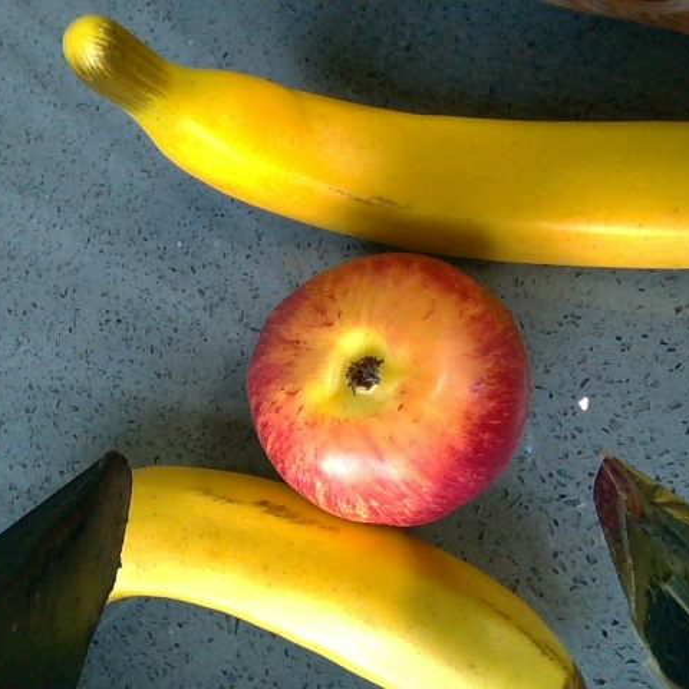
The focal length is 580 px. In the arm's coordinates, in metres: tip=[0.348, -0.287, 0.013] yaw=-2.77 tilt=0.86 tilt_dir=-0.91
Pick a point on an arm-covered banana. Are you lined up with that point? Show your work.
Arm-covered banana: pixel (320, 567)
Going straight down, the gripper lands at: (376, 483)
Error right in the picture: about -0.019 m
Error up in the picture: about -0.019 m
Picture right, in the arm's axes = (cos(yaw), sin(yaw)) = (cos(-2.77), sin(-2.77)) = (-0.932, -0.363)
Picture up, in the arm's axes = (-sin(yaw), cos(yaw)) = (0.363, -0.932)
Move = error right * picture right + error up * picture up = -0.019 * (-0.932, -0.363) + (-0.019) * (0.363, -0.932) = (0.011, 0.025) m
New position = tip + move = (0.348, -0.287) + (0.011, 0.025) = (0.359, -0.262) m
Distance to move = sqrt(0.011^2 + 0.025^2) = 0.027 m
Lined up (within 0.02 m)? 0.027 >= 0.02, so no
